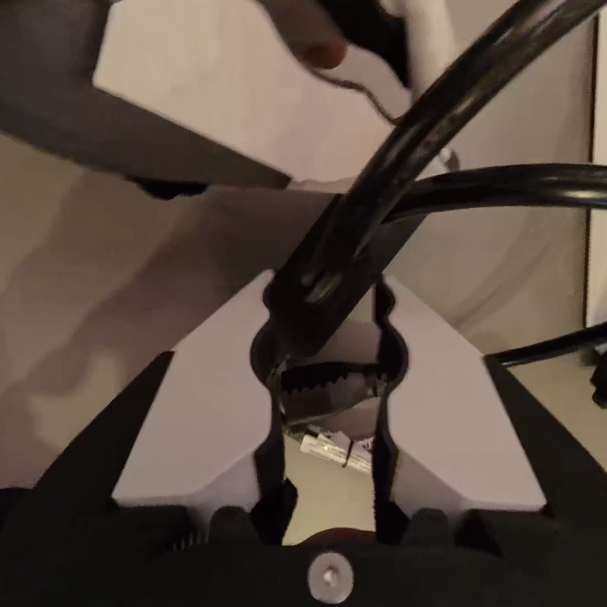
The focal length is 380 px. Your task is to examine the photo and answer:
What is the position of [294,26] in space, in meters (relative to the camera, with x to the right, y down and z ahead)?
(-0.002, -0.084, 0.119)

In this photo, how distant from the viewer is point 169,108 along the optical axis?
0.246ft

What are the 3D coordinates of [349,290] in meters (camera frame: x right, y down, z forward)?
(0.019, -0.005, 0.151)

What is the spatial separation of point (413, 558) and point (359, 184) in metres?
0.061

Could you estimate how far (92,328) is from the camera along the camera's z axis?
0.223 metres

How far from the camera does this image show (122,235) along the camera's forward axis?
21.4 centimetres

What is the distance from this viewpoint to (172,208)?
0.687 feet

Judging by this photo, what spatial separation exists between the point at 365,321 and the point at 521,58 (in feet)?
0.536

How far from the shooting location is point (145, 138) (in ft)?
0.246

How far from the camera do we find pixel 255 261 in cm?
21.1

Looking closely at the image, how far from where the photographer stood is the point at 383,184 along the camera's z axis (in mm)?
67

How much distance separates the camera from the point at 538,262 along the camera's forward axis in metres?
0.200

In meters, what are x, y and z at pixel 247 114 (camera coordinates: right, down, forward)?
(-0.011, -0.039, 0.081)

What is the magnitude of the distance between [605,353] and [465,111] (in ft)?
0.626

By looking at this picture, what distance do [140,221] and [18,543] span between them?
178mm

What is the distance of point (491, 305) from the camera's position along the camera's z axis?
205 mm
